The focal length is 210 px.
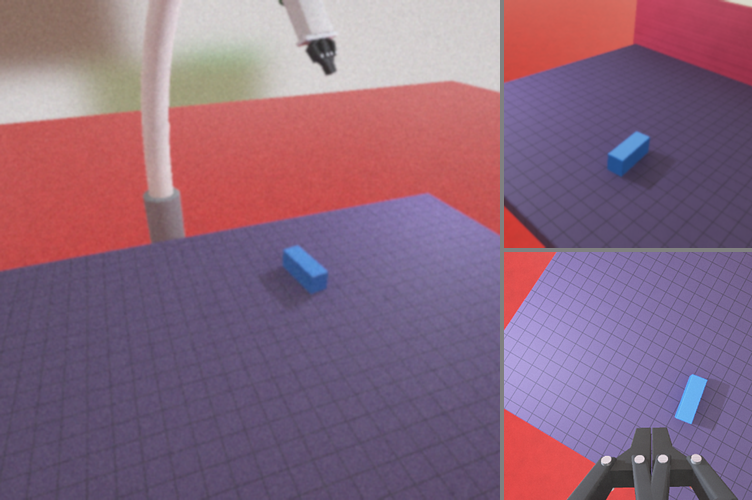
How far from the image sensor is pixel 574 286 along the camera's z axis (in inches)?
19.80

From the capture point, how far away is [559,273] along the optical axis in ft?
1.680

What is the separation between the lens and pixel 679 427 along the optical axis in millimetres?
431

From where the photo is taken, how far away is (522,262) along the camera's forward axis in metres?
1.382

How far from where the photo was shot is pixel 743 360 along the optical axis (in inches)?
16.89

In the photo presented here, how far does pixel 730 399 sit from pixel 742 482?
17.3cm

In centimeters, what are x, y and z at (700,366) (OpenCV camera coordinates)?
(16.1, -2.2, 44.1)

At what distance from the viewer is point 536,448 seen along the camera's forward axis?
1.224 m

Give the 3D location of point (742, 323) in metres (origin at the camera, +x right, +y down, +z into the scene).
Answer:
(0.262, -0.119, 0.439)

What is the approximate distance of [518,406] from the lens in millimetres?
484

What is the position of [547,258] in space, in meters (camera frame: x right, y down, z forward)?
(-0.496, -0.736, 1.364)

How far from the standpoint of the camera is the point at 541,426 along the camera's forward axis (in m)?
0.472

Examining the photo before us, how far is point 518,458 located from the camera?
1.231m
